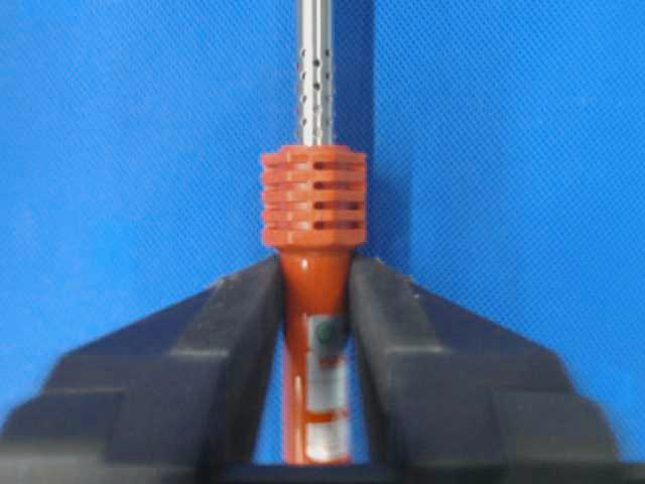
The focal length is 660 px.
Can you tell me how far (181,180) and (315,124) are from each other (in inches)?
1.44

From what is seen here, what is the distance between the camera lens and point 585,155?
0.154 meters

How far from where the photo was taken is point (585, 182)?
0.508 ft

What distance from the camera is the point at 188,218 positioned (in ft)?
0.532

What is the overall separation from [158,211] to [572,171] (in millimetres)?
100

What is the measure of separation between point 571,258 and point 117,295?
11.2 cm

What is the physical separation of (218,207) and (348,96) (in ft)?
0.136

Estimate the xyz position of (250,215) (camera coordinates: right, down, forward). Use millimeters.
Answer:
(-17, -9, 161)

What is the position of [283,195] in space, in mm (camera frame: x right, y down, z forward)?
(-8, -13, 146)

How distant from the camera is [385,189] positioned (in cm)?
15.8

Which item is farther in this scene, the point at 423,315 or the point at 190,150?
the point at 190,150

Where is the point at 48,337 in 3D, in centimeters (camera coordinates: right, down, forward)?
(-6.9, 2.2, 16.7)

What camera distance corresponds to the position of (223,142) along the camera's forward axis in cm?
16.0

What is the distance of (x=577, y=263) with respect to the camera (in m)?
0.156

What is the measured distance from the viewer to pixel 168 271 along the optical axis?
16.4cm

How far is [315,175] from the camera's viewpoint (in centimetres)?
14.3

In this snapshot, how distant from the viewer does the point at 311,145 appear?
5.82 inches

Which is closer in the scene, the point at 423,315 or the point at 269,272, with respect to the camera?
the point at 423,315

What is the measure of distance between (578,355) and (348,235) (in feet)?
0.211

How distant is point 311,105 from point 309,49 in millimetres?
13
